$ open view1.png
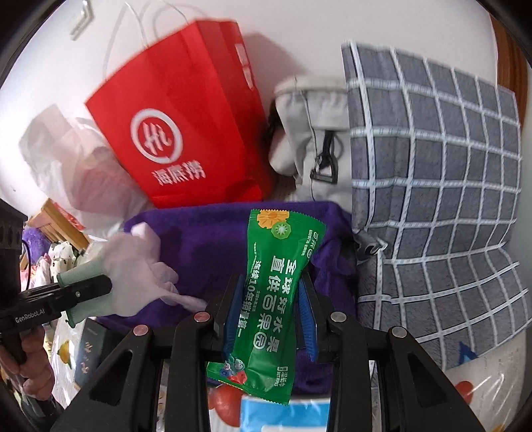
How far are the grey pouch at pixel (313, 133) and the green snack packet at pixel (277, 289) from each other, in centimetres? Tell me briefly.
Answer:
~17.8 centimetres
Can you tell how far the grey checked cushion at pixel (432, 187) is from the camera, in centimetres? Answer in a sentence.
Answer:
It's 14.2 centimetres away.
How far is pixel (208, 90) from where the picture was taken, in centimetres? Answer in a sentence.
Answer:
The camera is 17.3 centimetres from pixel (208, 90).
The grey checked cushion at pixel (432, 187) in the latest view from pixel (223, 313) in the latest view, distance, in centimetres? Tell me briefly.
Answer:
approx 19.4 centimetres
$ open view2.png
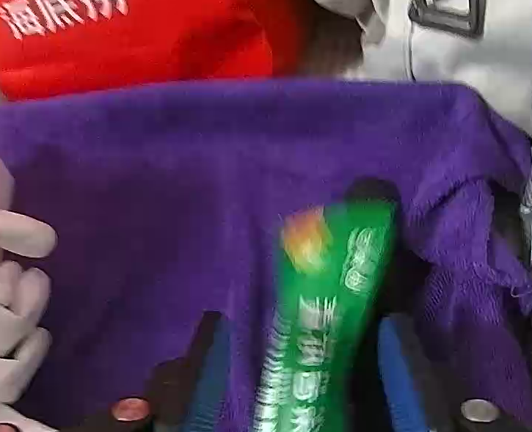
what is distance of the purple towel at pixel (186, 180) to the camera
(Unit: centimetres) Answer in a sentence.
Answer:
It's roughly 23.3 centimetres from the lens.
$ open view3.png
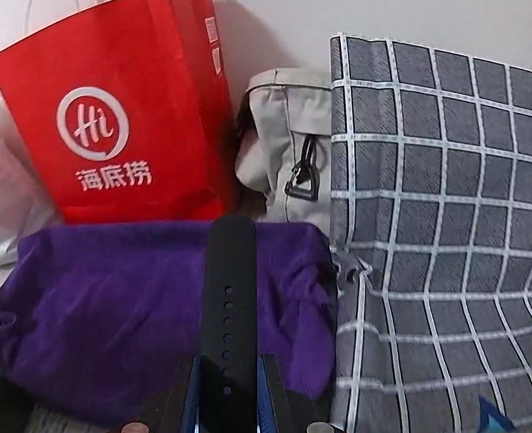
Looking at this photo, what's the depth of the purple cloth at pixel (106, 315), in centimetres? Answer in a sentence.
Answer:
The camera is 31.0 centimetres from the purple cloth at pixel (106, 315).
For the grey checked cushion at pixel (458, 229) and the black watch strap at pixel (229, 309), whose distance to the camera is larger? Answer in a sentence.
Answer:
The farther one is the grey checked cushion.
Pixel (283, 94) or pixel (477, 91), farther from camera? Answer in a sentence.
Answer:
I'd go with pixel (283, 94).
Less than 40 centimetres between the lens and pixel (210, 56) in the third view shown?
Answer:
Yes.
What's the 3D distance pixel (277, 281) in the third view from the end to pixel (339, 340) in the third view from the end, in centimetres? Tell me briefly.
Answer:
Somewhere around 5.3 centimetres.
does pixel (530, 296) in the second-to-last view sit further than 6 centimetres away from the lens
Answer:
Yes.
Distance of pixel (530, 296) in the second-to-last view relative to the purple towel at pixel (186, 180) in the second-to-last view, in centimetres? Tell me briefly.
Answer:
17.1 centimetres or so.
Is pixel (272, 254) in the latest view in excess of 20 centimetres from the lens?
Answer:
Yes.
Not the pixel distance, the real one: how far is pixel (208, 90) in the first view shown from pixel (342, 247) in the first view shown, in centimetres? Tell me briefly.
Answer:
roughly 21.5 centimetres
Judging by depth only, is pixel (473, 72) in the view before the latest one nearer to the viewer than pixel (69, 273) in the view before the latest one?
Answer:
Yes.
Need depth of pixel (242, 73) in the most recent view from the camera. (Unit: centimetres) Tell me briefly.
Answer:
40.1 centimetres from the camera.
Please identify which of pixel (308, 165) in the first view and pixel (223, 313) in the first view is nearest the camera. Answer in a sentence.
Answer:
It looks like pixel (223, 313) in the first view is nearer.
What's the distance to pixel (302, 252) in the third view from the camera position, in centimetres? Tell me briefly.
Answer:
Around 31.5 centimetres.
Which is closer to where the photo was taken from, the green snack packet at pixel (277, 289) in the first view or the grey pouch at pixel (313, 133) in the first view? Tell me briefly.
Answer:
Should be the green snack packet.
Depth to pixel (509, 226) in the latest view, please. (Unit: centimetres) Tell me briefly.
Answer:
Approximately 26.0 centimetres.
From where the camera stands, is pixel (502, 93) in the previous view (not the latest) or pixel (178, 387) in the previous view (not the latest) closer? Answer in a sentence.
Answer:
It's pixel (178, 387) in the previous view (not the latest).
